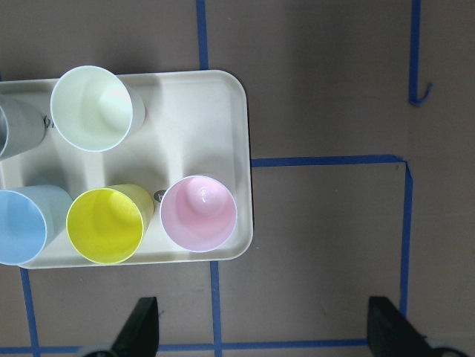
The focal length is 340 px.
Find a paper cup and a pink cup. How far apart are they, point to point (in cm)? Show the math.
Paper cup: pixel (107, 221), depth ≈ 39.6 cm
Pink cup: pixel (198, 210), depth ≈ 41.9 cm
Gap across the image ≈ 10.2 cm
Depth gap = 41.9 - 39.6 = 2.3 cm
Straight-line distance = √(gap across the image² + depth gap²) = √(10.2² + 2.3²) = 10.5 cm
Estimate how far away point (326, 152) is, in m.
0.409
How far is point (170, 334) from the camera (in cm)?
44.9
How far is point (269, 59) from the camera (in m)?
0.390
